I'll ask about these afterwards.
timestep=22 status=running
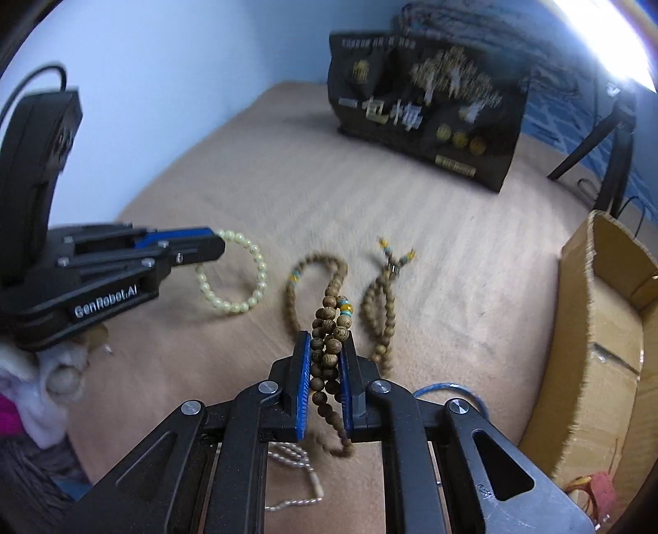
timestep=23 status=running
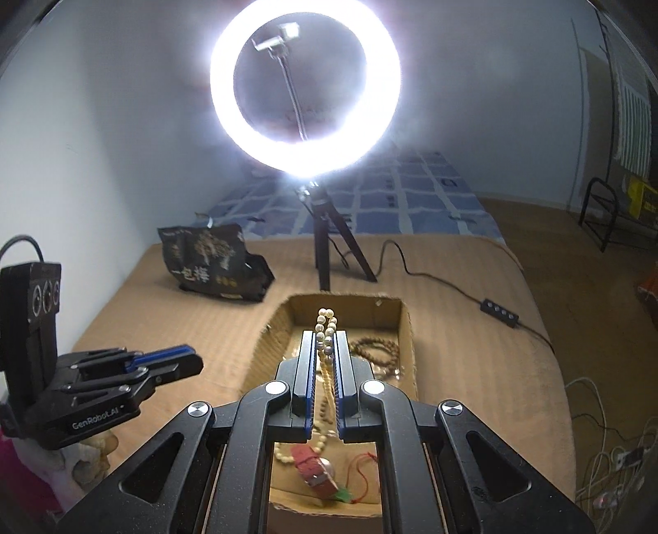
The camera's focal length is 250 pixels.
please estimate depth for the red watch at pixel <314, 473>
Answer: The camera is 165 mm from the red watch at pixel <314, 473>.
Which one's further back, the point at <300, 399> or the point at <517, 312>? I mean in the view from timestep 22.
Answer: The point at <517, 312> is deeper.
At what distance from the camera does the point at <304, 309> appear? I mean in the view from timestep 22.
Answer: Approximately 181 mm.
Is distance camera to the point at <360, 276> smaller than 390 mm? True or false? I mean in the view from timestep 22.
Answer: true
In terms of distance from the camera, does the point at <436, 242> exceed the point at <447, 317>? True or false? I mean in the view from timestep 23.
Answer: true
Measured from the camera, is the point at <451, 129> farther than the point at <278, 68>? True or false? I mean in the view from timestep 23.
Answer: true
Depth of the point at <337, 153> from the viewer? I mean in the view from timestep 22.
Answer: It's roughly 285 mm from the lens.
